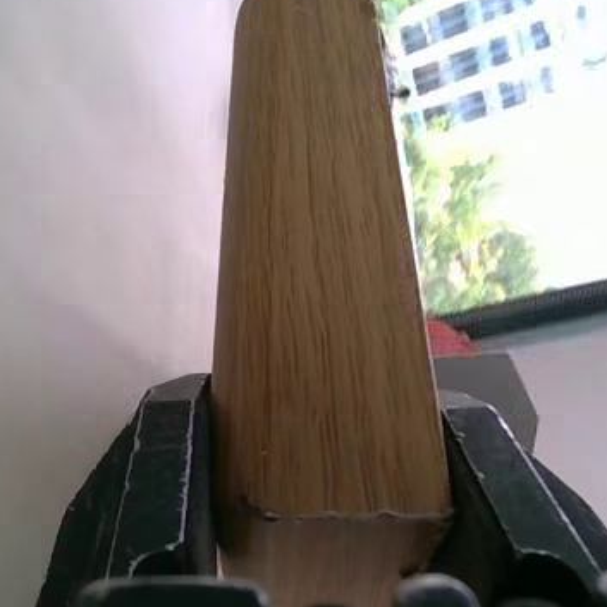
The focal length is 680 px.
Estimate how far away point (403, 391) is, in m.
0.080
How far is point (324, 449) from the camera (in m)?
0.076
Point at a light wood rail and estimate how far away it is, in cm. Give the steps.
Position in the image: (317, 282)
Edges: (216, 306), (421, 296)
Apparent size = √((421 - 216)² + (306 - 296)²) = 205 px
Real size ≈ 2.6 cm
Distance = focal length × real size / apparent size = 680 × 2.6 / 205 = 8.6 cm
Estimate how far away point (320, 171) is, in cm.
9.0
